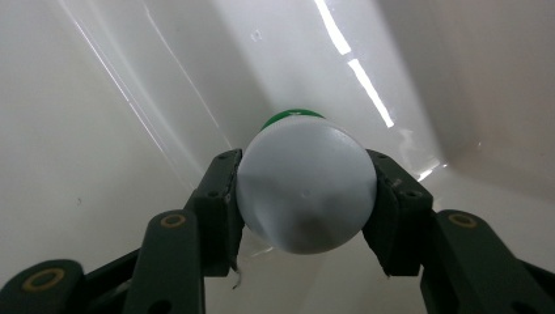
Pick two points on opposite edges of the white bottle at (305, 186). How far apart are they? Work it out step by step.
Real span: about 3.9 cm
Endpoints: (268, 241), (343, 132)
Span in pixels = sqrt((343 - 268)^2 + (241 - 132)^2) = 132 px
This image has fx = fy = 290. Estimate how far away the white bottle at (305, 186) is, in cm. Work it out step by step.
Depth = focal length * real span / span in pixels = 290 * 3.9 / 132 = 8.6 cm
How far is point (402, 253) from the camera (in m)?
0.07
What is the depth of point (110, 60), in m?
0.14
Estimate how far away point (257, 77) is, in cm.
14.2
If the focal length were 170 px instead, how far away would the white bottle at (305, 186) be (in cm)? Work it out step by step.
Depth = focal length * real span / span in pixels = 170 * 3.9 / 132 = 5.0 cm
